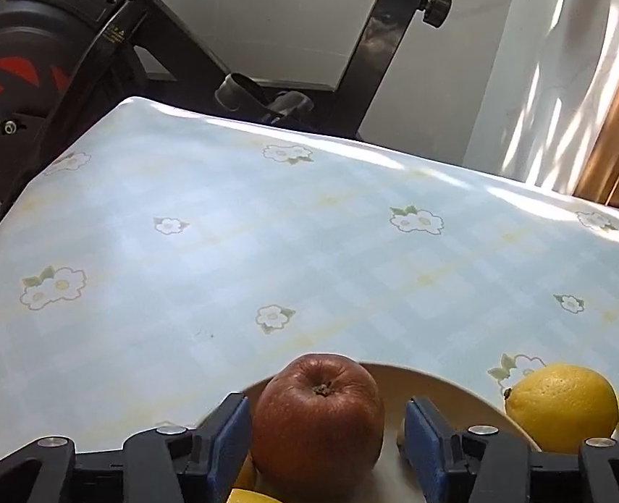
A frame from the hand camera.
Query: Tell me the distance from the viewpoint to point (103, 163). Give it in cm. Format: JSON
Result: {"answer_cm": 44.9}
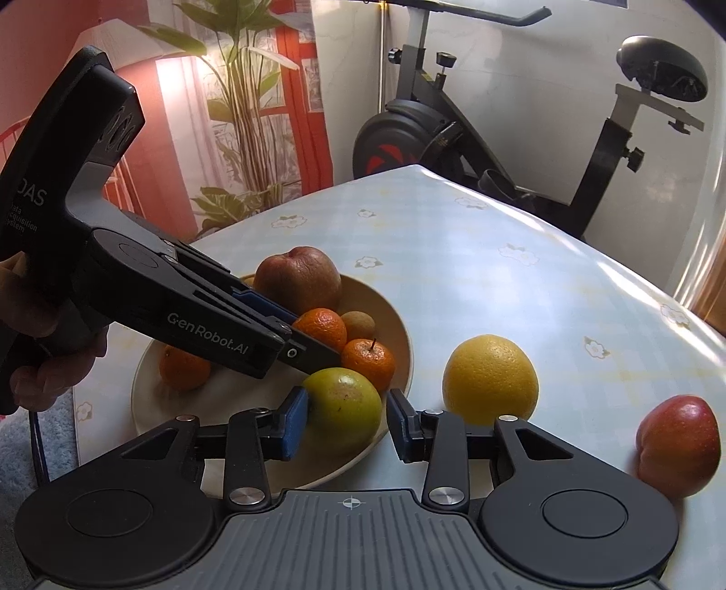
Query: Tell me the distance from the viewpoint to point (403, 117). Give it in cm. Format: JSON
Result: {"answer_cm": 85.4}
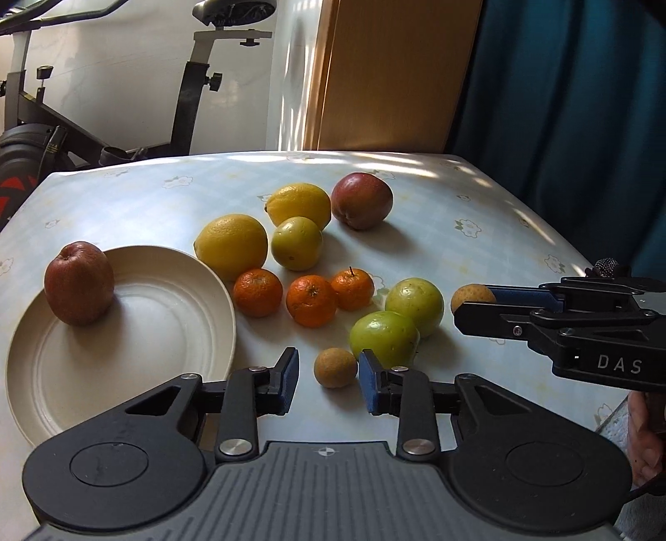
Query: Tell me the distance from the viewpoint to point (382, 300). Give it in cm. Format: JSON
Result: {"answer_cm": 27.5}
